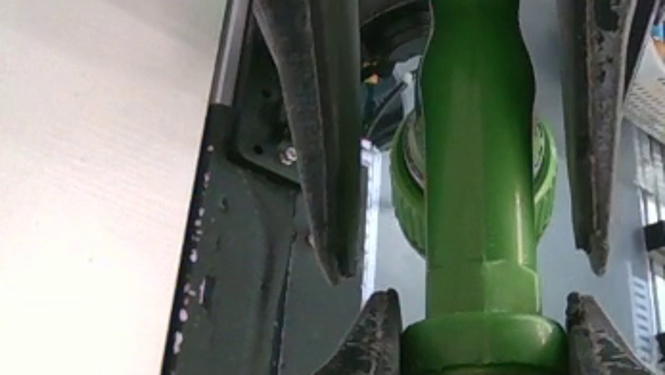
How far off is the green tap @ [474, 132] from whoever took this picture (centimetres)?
Roughly 13.3 centimetres.
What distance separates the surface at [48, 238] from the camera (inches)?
It's about 16.4 inches away.
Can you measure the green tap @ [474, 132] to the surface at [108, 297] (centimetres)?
Around 32.5 centimetres.
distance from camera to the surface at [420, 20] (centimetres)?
It's roughly 44.7 centimetres from the lens.
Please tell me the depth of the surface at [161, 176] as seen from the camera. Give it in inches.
Depth: 18.5 inches.
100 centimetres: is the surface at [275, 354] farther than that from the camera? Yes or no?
no
